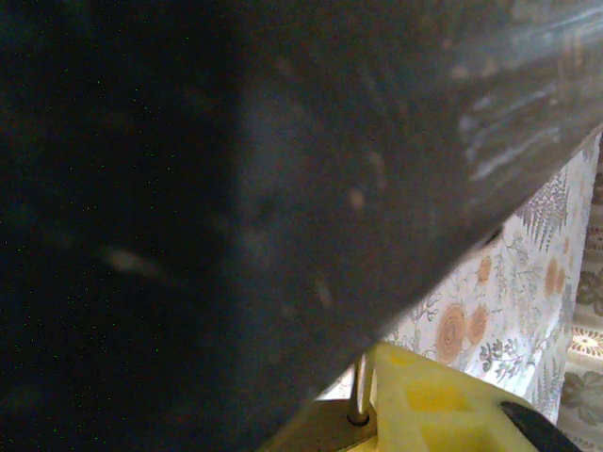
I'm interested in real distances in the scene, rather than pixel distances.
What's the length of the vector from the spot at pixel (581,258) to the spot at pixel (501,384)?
26.3 centimetres.

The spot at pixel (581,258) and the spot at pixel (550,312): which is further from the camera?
The spot at pixel (581,258).

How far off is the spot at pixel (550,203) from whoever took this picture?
34.6 centimetres.

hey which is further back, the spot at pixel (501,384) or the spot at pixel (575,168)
The spot at pixel (575,168).

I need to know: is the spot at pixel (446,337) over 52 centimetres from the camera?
Nope.

